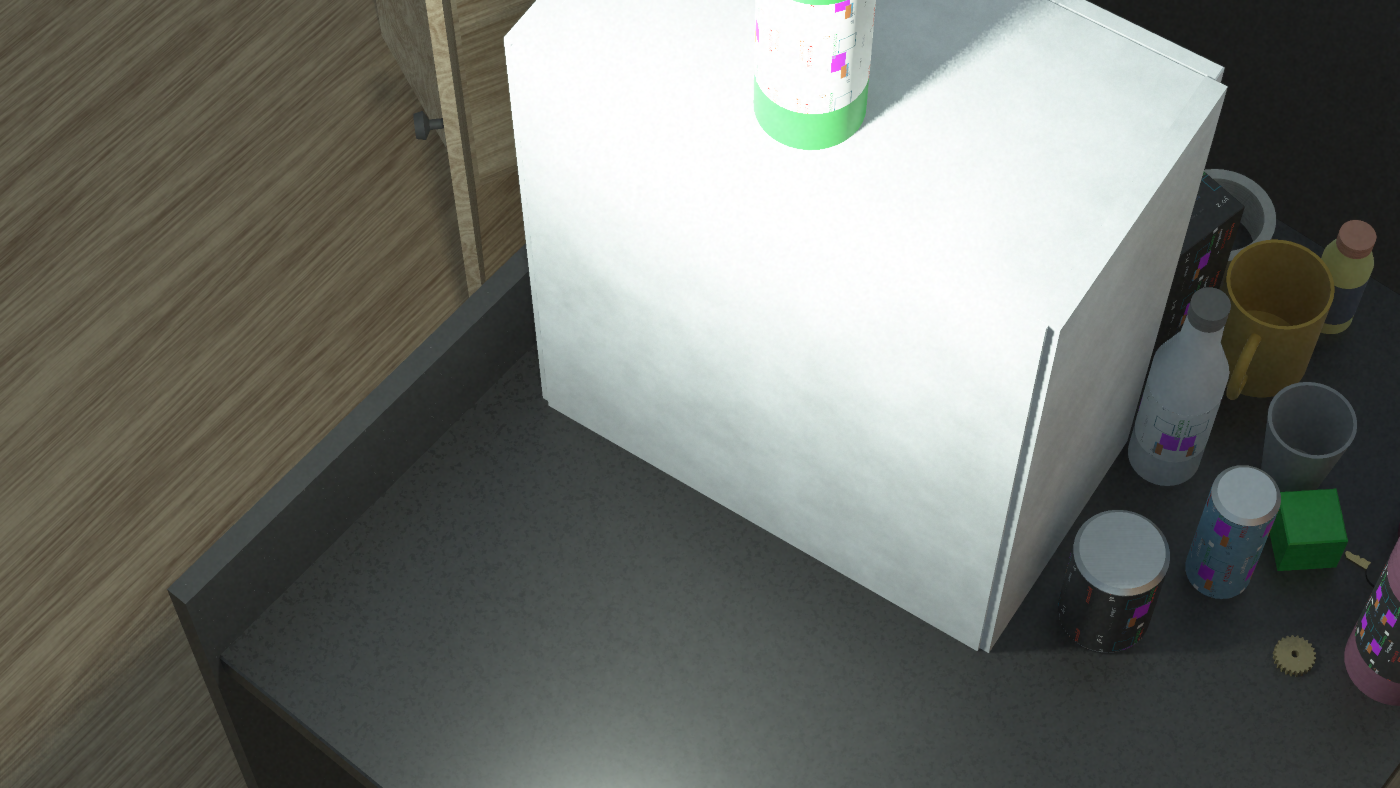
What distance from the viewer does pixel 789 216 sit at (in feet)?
5.596

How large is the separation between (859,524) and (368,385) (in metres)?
1.085

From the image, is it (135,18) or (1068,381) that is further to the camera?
(135,18)

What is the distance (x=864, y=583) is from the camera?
2.069 m

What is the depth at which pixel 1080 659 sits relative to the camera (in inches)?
80.32

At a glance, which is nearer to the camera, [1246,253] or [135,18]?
[1246,253]

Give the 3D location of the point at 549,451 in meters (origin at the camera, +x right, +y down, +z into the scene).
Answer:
(-0.125, 0.048, 2.138)

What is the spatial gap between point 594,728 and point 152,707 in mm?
891

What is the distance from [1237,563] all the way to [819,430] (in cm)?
36.0

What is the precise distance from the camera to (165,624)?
279.4cm

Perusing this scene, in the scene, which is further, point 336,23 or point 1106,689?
point 336,23

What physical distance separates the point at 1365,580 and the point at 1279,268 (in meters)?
0.270

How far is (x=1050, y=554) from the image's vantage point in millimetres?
2075

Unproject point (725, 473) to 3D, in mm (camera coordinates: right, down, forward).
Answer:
(20, 64, 2063)

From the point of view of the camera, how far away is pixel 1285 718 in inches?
79.28

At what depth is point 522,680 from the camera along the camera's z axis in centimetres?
203.2

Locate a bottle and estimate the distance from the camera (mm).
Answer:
(1348, 272), 2119 mm

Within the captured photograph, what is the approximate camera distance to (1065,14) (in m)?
1.760
